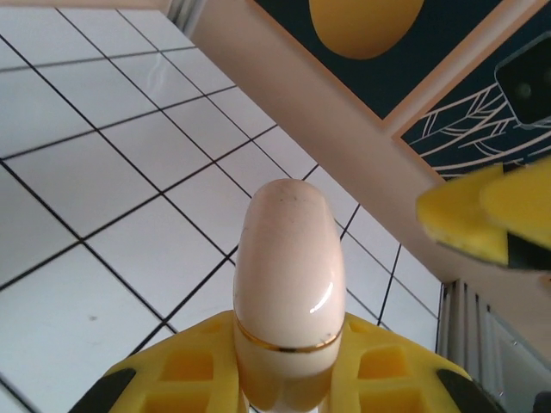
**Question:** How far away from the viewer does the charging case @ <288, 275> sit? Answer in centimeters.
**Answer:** 6.1

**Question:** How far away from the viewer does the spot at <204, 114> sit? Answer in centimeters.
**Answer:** 49.8

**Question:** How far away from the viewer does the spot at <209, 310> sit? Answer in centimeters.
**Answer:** 32.0

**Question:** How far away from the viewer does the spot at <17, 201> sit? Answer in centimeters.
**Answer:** 28.1

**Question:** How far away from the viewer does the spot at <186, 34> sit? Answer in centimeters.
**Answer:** 64.8

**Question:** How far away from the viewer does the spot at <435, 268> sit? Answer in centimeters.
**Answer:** 65.9

